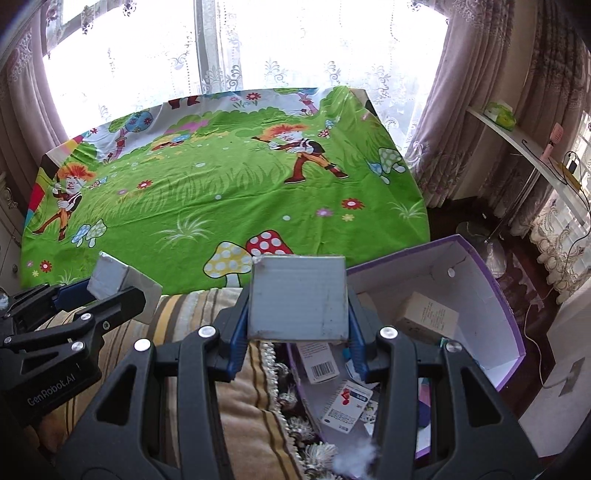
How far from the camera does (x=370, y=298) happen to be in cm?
33.1

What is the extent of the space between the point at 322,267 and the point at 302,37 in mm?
792

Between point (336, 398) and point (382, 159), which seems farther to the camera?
point (382, 159)

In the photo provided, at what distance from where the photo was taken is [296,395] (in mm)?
168

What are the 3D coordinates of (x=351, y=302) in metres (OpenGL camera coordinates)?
(0.024, -0.033, -0.098)

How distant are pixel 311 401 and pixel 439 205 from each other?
1213 mm

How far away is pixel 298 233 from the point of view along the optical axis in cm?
30.8

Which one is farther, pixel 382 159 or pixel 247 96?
pixel 247 96

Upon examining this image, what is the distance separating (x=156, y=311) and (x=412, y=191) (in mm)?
406

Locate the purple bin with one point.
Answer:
(495, 291)

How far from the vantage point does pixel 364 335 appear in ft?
0.247

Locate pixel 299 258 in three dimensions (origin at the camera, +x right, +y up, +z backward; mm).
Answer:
(0, -13, -104)

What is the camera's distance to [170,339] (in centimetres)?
14.7

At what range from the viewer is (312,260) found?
0.103m

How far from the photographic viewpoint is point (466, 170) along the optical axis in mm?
997

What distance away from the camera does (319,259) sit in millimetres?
104

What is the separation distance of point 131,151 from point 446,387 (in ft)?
2.399
